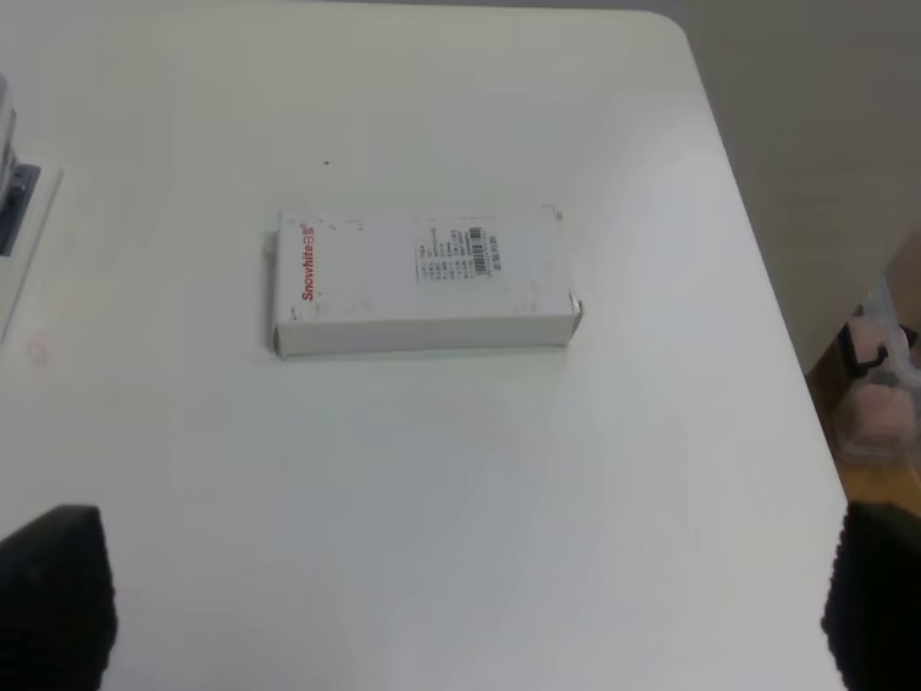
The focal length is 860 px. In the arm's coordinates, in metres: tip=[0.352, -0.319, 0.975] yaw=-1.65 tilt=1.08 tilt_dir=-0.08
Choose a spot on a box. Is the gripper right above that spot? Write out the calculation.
Box: pixel (425, 281)
Going straight down, the gripper lands: below the picture
Gap right in the picture ~ -0.021 m
Gap up in the picture ~ 0.257 m
Picture right, in the arm's axes = (cos(yaw), sin(yaw)) = (cos(-1.65), sin(-1.65)) = (-0.079, -0.997)
Picture up, in the arm's axes = (-sin(yaw), cos(yaw)) = (0.997, -0.079)
Move = gap right * picture right + gap up * picture up = -0.021 * (-0.079, -0.997) + 0.257 * (0.997, -0.079) = (0.258, 0.001) m
Goal = tip + move = (0.352, -0.319) + (0.258, 0.001) = (0.610, -0.318) m
Length of the move = sqrt(0.258**2 + 0.001**2) = 0.258 m
Lined up (within 0.02 m)? 0.258 >= 0.02, so no
